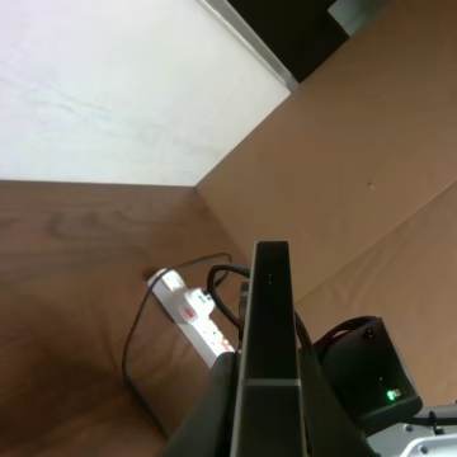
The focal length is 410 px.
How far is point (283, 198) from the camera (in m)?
1.037
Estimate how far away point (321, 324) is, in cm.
101.8
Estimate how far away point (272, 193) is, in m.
1.046
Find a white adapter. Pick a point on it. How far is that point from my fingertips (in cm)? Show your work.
Where the fingertips would meet: at (273, 374), depth ≈ 9.5 cm
White adapter: at (188, 304), depth ≈ 64.0 cm
Forward = object depth − fingertip depth = 64.0 − 9.5 = 54.5 cm
Right of the fingertips ≈ -13.8 cm
Down from the fingertips ≈ 8.3 cm
Total distance = √(forward² + right² + down²) = √(54.5² + (-13.8)² + 8.3²) = 56.8 cm
